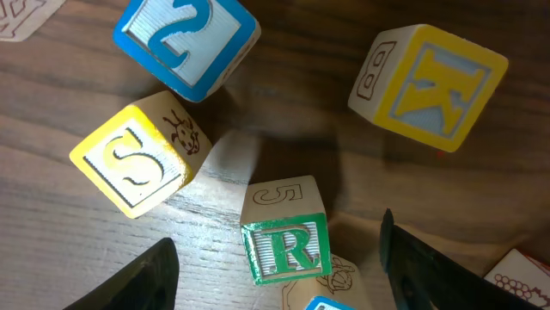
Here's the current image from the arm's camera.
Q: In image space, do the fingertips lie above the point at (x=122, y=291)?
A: yes
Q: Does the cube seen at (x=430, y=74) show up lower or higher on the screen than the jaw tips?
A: higher
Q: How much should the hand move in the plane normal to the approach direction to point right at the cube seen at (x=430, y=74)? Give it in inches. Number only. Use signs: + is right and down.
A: [1.8, -2.3]
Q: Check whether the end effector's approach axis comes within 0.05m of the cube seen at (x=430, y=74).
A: no
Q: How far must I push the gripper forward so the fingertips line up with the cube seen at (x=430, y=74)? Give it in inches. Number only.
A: 0.3
